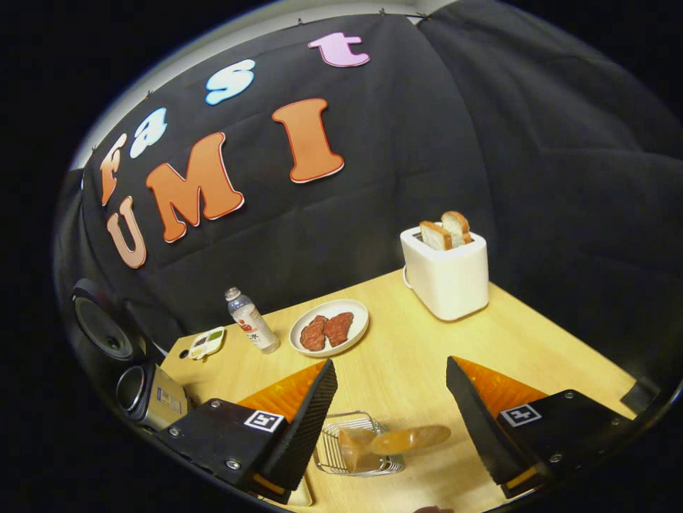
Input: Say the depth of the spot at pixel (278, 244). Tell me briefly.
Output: Estimated at 719 mm.
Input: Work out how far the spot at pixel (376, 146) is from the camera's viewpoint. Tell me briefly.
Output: Looks like 638 mm.
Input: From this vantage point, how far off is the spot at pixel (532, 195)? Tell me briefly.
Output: 494 mm or so.
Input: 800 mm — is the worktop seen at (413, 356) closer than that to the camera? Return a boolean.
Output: True
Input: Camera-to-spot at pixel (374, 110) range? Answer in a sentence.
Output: I'd say 590 mm.
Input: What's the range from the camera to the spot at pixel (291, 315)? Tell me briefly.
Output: Roughly 672 mm from the viewpoint.
